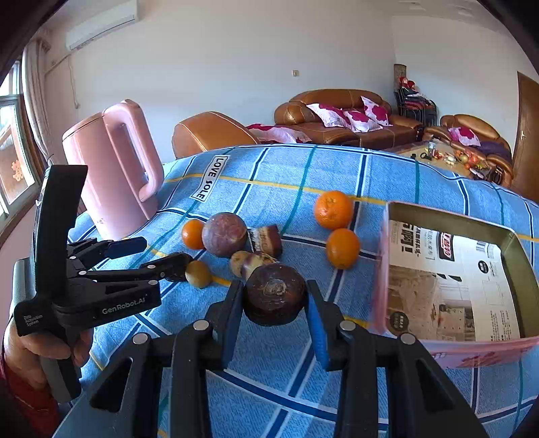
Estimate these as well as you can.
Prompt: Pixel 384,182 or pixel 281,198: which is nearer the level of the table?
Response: Pixel 281,198

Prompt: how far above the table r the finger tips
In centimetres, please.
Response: 4.8 centimeters

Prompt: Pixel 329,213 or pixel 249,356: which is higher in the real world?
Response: Pixel 329,213

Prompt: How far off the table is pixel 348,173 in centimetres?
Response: 4.5 centimeters

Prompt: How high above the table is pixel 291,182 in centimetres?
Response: 3.2 centimeters

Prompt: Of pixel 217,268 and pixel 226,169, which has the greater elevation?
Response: Pixel 226,169

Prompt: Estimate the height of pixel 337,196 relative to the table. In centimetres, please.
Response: 4.0 centimeters

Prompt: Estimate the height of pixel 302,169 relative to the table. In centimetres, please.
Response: 4.6 centimeters

